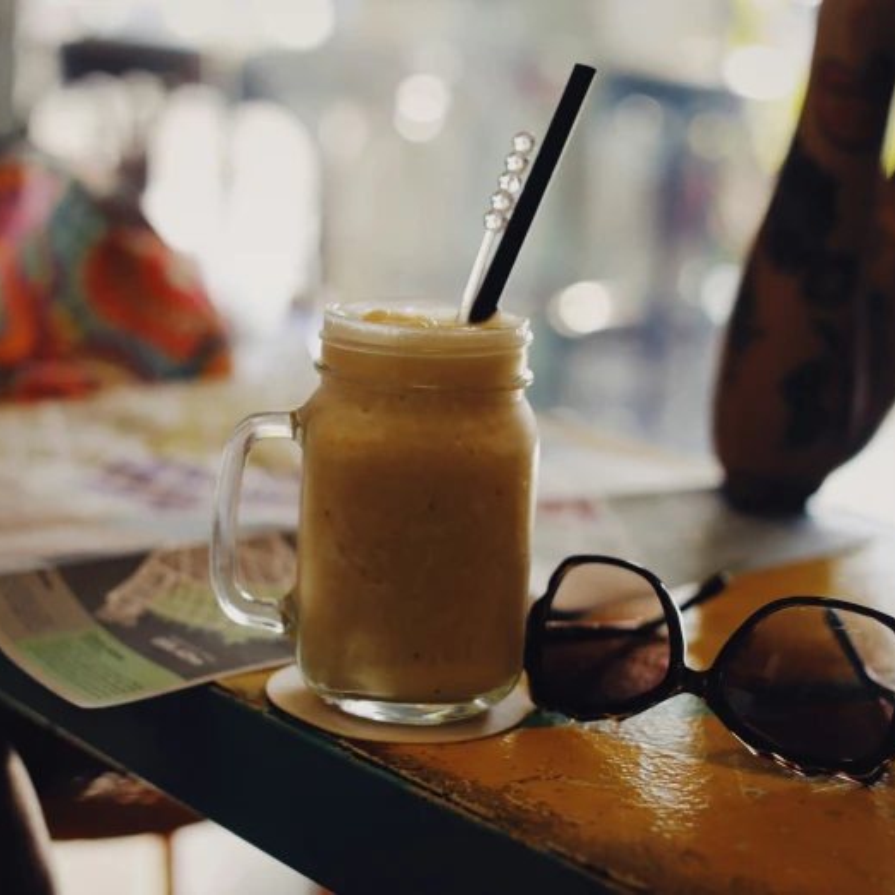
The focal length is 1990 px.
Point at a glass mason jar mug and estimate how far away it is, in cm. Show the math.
Location: (402, 513)
Opposite edges: (384, 719), (419, 311)
Apparent size = √((419 − 384)² + (719 − 311)²) = 409 px
Actual size ≈ 13.6 cm
Depth = focal length × actual size / apparent size = 1990 × 13.6 / 409 = 66.2 cm
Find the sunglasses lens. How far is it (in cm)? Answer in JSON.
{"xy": [816, 681], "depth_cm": 66.1}
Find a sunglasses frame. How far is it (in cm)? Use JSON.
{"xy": [714, 681], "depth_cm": 66.5}
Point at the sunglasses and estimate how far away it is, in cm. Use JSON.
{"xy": [748, 686], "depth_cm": 66.2}
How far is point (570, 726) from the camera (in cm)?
68.0
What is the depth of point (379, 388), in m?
0.660
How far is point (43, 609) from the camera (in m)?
0.785
